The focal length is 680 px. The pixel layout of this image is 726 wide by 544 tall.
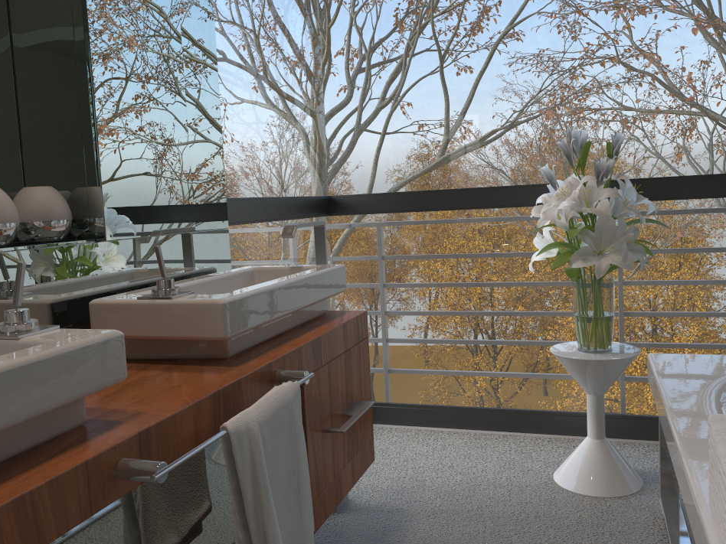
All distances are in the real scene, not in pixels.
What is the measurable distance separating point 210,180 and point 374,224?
18.9 ft

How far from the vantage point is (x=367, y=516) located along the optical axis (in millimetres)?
2276

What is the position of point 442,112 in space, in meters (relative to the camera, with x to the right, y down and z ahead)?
(0.60, -1.21, 5.15)

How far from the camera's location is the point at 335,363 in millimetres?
1857

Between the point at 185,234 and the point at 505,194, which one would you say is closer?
the point at 185,234

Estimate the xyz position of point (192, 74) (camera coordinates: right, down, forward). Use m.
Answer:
(-0.52, -0.60, 2.04)

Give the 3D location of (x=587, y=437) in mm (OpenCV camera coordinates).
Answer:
(810, 596, 2463)

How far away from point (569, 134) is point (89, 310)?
65.2 inches

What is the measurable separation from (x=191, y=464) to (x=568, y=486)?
5.21ft

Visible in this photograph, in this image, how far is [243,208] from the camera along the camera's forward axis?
238 cm

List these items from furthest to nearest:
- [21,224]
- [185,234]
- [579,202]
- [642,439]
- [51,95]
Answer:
[642,439] → [579,202] → [185,234] → [51,95] → [21,224]

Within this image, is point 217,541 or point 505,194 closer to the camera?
point 217,541

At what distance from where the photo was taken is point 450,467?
8.70 ft

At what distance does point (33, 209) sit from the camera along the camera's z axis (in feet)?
5.01

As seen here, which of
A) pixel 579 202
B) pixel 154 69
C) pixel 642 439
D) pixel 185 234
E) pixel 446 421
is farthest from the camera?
pixel 446 421

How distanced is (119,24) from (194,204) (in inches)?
21.8

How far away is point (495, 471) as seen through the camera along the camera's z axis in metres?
2.59

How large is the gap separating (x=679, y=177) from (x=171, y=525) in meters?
2.32

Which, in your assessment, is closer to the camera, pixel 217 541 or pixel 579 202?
pixel 217 541

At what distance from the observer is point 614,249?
7.29 ft

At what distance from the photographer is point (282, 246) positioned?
39.9 meters

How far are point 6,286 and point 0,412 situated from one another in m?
0.59

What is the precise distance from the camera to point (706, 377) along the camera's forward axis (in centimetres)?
192
